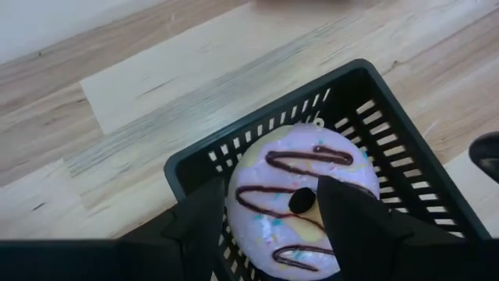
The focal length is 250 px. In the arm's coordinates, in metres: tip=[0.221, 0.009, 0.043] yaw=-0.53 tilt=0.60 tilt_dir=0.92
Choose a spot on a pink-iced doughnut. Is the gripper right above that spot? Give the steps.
Pink-iced doughnut: pixel (300, 198)
Spot straight below the gripper: (270, 188)
Offset right in the image: about 0.015 m
Offset up in the image: about -0.004 m
Image right, in the arm's axes = (cos(yaw), sin(yaw)) = (cos(-0.53), sin(-0.53)) = (0.863, -0.506)
Image up, in the arm's axes = (-sin(yaw), cos(yaw)) = (0.506, 0.863)
Move = offset right * image right + offset up * image up = 0.015 * (0.863, -0.506) + (-0.004) * (0.506, 0.863) = (0.011, -0.011) m
New position = tip + move = (0.221, 0.009) + (0.011, -0.011) = (0.232, -0.002) m
Length of the move = sqrt(0.011^2 + (-0.011)^2) = 0.016 m
Lined up (within 0.02 m)? 0.016 < 0.02, so yes
